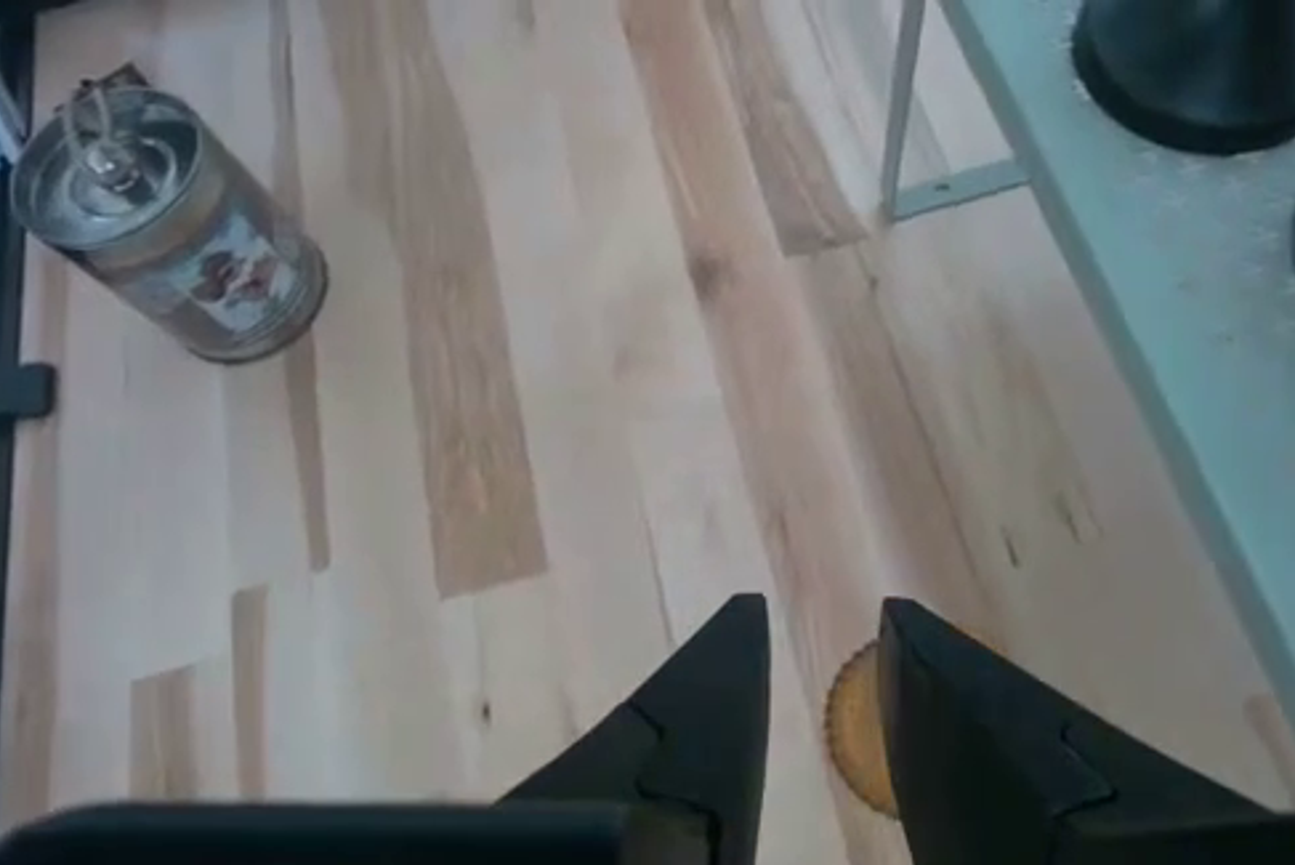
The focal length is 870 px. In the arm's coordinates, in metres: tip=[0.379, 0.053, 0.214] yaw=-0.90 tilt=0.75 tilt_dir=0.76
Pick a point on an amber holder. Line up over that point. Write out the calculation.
Amber holder: pixel (854, 725)
Going straight down, the gripper lands at: (821, 763)
Offset right in the picture: about 0.013 m
Offset up in the picture: about 0.013 m
Picture right, in the arm's axes = (cos(yaw), sin(yaw)) = (cos(-0.90), sin(-0.90)) = (0.622, -0.783)
Picture up, in the arm's axes = (-sin(yaw), cos(yaw)) = (0.783, 0.622)
Move = offset right * picture right + offset up * picture up = 0.013 * (0.622, -0.783) + 0.013 * (0.783, 0.622) = (0.018, -0.002) m
Goal = tip + move = (0.379, 0.053) + (0.018, -0.002) = (0.397, 0.051) m
Length of the move = sqrt(0.018^2 + (-0.002)^2) = 0.018 m
Lined up before moving (within 0.02 m)? 0.018 < 0.02, so yes
